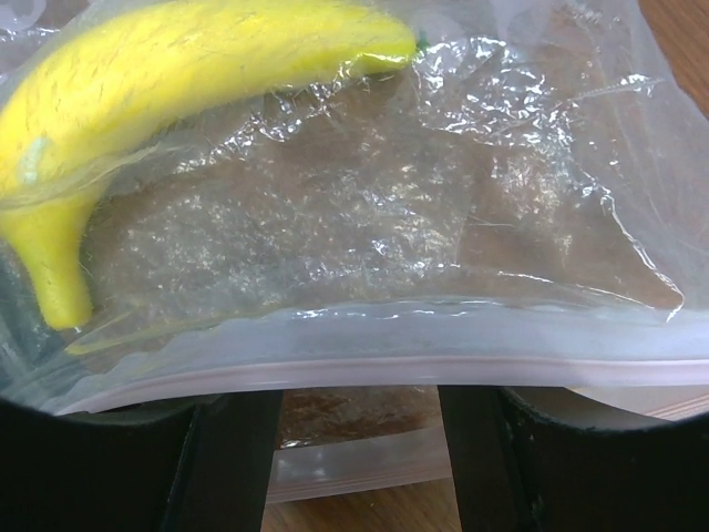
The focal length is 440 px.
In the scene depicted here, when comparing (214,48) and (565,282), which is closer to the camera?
(214,48)

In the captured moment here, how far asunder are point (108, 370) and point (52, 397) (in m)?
0.020

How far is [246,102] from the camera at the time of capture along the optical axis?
0.514 feet

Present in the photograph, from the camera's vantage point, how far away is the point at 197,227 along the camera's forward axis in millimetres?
163

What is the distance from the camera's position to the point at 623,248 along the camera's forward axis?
0.170 meters

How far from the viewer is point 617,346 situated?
16.1 cm

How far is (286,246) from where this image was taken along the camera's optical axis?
0.539 ft

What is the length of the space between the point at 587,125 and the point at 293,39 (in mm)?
116

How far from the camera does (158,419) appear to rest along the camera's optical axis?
0.201 feet

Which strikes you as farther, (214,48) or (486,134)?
(486,134)

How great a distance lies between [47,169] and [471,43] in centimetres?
15.9

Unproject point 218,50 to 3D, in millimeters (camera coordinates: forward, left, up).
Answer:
(146, 49, 75)

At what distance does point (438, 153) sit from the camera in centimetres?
16.7

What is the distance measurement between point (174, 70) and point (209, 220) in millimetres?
52

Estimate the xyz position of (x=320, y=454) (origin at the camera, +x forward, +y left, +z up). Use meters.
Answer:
(0.162, 0.016, -0.068)

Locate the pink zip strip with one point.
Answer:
[367,371]

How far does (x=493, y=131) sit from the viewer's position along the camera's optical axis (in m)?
0.166
